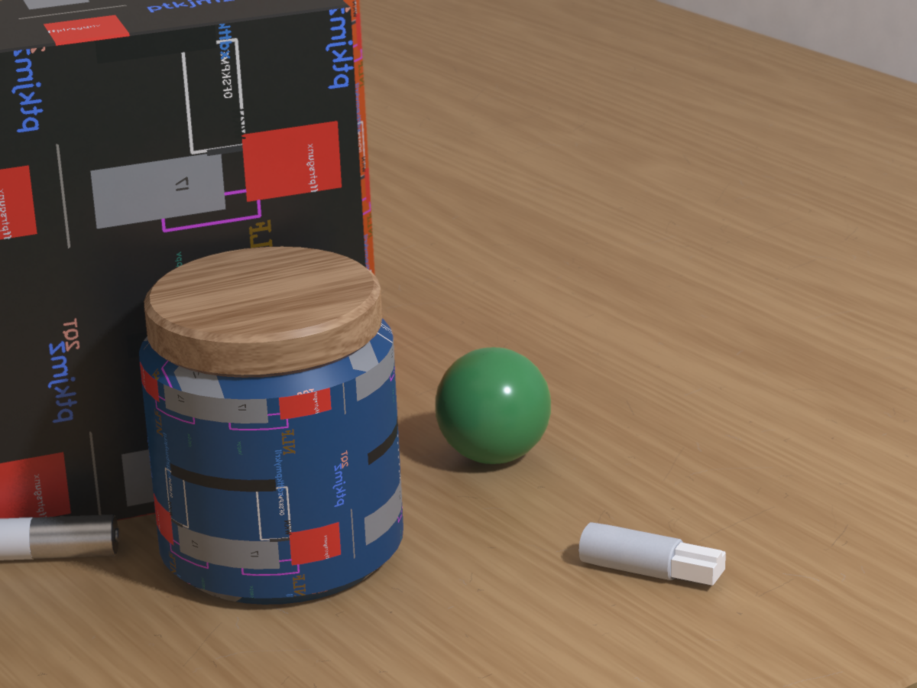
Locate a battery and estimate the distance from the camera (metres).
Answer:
[59, 537], 0.793 metres

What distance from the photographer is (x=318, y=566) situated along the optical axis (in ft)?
2.486

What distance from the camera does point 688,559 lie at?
76.5 centimetres

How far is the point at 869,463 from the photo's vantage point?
0.843m

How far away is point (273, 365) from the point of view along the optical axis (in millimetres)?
729

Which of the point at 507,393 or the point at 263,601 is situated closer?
the point at 263,601

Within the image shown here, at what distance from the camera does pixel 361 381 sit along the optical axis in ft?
2.441

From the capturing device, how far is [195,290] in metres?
0.760

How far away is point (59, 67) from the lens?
0.753 metres

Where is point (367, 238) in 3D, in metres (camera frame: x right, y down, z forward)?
(-0.038, -0.044, 0.970)

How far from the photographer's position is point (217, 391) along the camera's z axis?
0.732 m

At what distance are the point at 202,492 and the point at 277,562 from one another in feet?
0.109

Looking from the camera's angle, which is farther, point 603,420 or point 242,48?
point 603,420

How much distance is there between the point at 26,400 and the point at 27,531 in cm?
4.5

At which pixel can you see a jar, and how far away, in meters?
(272,424), 0.733 meters

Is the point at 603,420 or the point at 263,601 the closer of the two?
the point at 263,601

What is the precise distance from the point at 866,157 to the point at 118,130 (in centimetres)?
48.4

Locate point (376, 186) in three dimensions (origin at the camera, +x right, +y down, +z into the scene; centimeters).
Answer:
(-4.0, -7.7, 112.6)

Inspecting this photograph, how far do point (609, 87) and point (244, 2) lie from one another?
493 millimetres
